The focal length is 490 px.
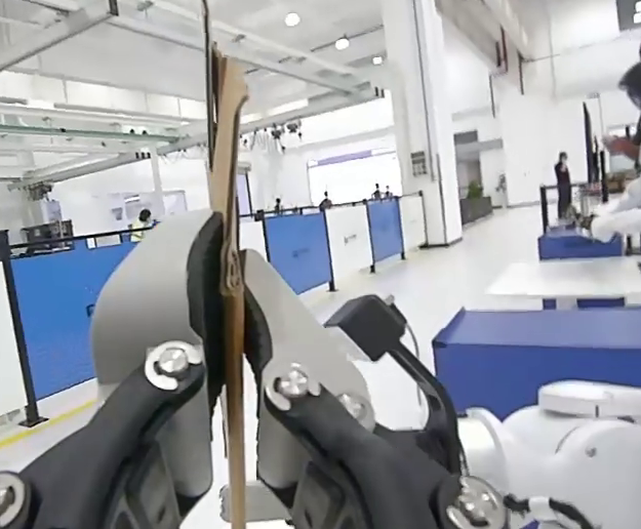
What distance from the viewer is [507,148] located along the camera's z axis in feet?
28.347

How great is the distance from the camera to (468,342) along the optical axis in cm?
114.5

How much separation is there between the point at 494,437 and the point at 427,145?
695.8 centimetres

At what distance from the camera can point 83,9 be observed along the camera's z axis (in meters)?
3.855

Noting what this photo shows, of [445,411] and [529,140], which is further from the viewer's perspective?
[529,140]

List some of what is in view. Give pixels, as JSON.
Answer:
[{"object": "sheet", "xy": [219, 115]}]

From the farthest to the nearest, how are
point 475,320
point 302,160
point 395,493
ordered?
1. point 302,160
2. point 475,320
3. point 395,493

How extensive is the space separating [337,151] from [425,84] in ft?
4.758

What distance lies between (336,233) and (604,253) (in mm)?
3331

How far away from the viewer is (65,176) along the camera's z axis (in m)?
5.808

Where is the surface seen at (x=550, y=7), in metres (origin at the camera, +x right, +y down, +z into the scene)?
(3.804, -4.276, 8.671)

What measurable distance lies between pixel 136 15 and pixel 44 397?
3617mm

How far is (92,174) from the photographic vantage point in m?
5.996

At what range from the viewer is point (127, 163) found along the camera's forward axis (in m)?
6.177

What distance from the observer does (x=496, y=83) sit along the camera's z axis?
8.620 metres

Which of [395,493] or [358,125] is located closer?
[395,493]

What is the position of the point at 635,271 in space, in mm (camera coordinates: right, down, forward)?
(1372, 27, 2373)

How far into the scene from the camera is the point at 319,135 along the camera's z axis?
7.322 metres
